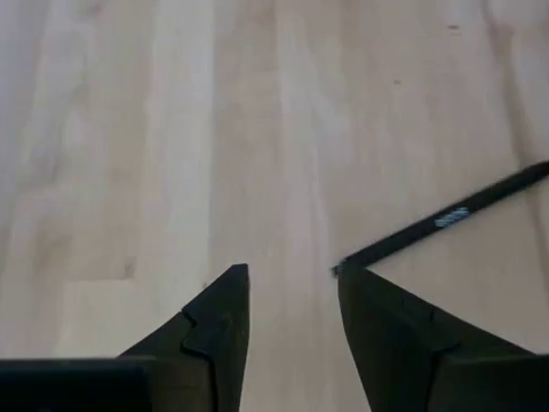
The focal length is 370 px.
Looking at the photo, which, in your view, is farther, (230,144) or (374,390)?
(230,144)

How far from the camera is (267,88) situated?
0.25 m

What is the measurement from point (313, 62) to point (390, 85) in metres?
0.05

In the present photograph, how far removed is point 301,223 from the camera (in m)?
0.22

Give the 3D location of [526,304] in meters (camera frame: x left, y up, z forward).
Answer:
(-0.133, -0.053, 0.201)

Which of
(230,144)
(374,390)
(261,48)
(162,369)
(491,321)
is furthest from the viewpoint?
(261,48)

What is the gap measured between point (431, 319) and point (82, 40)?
1.036 feet

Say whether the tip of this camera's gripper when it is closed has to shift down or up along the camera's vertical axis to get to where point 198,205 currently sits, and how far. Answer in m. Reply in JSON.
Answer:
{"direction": "up", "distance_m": 0.020}

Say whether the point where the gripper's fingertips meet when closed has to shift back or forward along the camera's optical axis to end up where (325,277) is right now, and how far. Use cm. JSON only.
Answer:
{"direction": "forward", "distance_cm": 10.4}

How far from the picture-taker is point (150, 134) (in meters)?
0.25

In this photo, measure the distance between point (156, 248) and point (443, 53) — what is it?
22.6cm

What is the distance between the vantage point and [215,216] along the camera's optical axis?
23.0 centimetres

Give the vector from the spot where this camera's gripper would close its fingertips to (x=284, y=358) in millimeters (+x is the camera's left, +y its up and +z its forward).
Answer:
(-1, -64, 93)

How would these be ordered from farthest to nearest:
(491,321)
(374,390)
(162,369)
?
(491,321)
(374,390)
(162,369)

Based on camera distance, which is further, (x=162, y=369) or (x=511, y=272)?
(x=511, y=272)

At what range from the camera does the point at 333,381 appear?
19.8 centimetres

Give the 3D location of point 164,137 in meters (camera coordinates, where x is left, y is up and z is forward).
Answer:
(0.076, 0.046, 0.249)

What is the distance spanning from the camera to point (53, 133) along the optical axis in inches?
10.19

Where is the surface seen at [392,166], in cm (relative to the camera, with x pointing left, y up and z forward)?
(-7.2, 2.4, 23.0)

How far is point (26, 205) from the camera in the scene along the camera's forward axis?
244mm

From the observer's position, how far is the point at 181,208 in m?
0.23

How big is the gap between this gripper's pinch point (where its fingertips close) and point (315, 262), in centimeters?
10.9

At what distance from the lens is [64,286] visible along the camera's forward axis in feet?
0.74

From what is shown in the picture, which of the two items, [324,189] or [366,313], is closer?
[366,313]

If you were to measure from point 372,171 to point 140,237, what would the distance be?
15.1cm

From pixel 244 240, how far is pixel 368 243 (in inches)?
2.88

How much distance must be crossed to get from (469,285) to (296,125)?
138 mm
